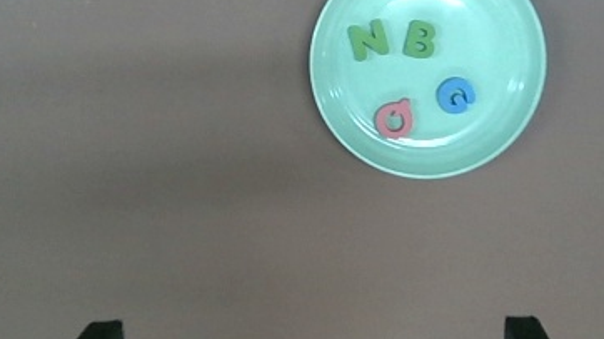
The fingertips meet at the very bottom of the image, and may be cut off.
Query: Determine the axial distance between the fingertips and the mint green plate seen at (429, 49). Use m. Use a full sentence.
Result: Along the gripper's pointing direction, the mint green plate seen at (429, 49) lies ahead of the fingertips by 0.404 m.
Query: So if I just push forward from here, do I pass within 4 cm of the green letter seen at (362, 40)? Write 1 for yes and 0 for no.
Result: 0
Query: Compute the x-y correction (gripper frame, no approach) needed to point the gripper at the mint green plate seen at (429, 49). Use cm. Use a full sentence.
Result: To line the gripper up with the mint green plate seen at (429, 49) in its own frame, it should move 7.7 cm right and 5.2 cm up.
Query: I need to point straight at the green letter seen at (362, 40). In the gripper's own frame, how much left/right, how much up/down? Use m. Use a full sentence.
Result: The alignment correction needed for the green letter seen at (362, 40) in the gripper frame is 0.019 m right and 0.060 m up.
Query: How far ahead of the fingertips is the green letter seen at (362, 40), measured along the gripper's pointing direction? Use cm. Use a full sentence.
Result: Ignoring sideways offset, the green letter seen at (362, 40) is ahead of the fingertips along the gripper's pointing direction by 40.5 cm.
